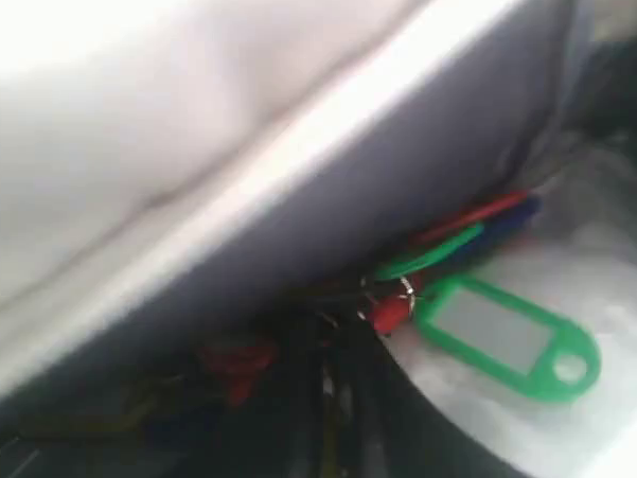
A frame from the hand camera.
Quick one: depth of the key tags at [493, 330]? In camera coordinates, the key tags at [493, 330] has a depth of 0.138 m.
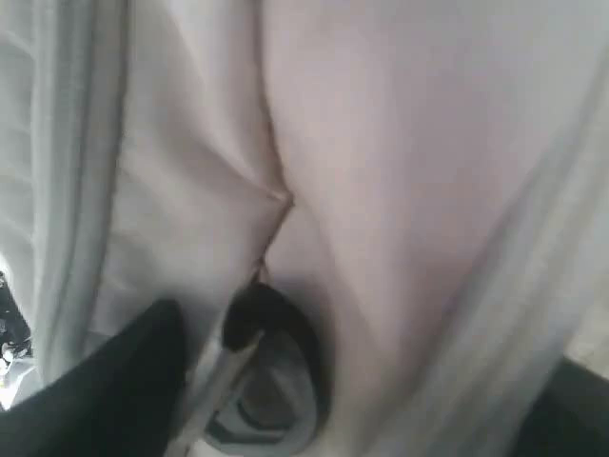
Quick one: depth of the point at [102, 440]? In camera coordinates, the point at [102, 440] has a depth of 0.078 m.
